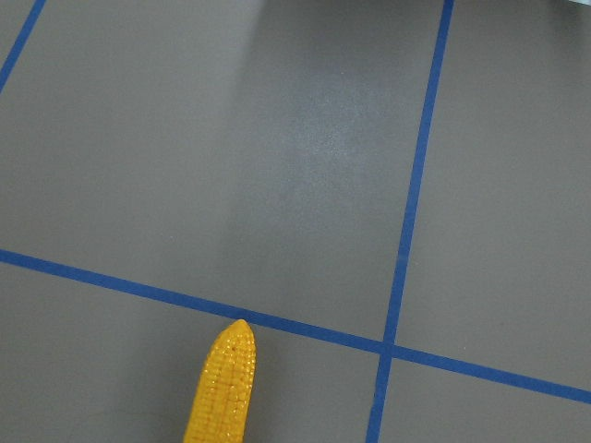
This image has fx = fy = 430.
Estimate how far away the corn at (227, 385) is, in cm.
32.0
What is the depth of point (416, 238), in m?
0.377
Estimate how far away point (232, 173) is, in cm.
38.3
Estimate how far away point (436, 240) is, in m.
0.377
